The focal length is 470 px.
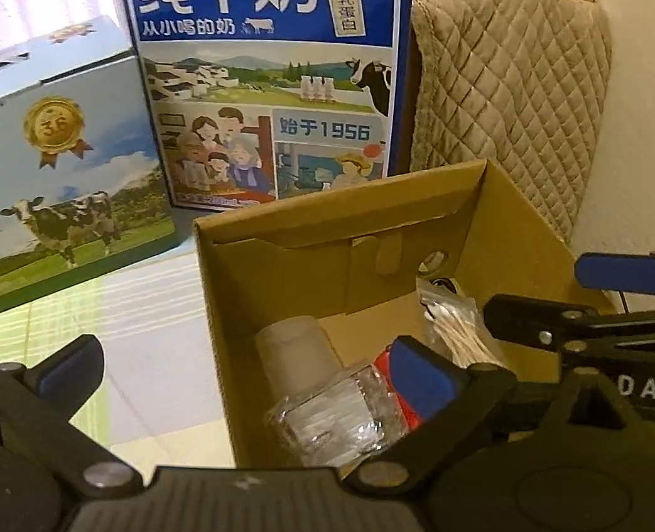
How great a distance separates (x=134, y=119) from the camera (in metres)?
0.317

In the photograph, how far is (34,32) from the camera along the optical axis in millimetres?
942

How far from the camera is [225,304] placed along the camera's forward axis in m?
0.331

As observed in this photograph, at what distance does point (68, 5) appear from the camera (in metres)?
0.927

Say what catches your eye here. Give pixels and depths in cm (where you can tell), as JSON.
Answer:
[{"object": "translucent cup", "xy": [296, 352], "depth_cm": 33.0}, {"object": "clear plastic packet", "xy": [336, 421]}, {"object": "open cardboard box", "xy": [280, 242], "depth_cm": 30.1}]

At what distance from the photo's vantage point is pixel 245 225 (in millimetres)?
282

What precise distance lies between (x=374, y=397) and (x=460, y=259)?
156 mm

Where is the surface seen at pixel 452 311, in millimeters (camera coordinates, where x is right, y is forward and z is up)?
(88, 319, -32)

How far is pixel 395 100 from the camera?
13.62 inches

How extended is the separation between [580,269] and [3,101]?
366 millimetres

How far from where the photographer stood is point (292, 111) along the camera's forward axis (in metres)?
0.365

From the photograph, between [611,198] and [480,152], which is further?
[611,198]

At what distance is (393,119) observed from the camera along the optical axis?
35.9 cm

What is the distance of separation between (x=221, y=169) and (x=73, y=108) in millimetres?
160

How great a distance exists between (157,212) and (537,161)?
0.535 metres

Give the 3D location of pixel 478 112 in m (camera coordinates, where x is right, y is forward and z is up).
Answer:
(0.186, 0.520, 0.178)

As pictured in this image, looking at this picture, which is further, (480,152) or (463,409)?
(480,152)

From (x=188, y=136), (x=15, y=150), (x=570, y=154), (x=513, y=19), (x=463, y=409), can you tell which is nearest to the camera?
(x=463, y=409)
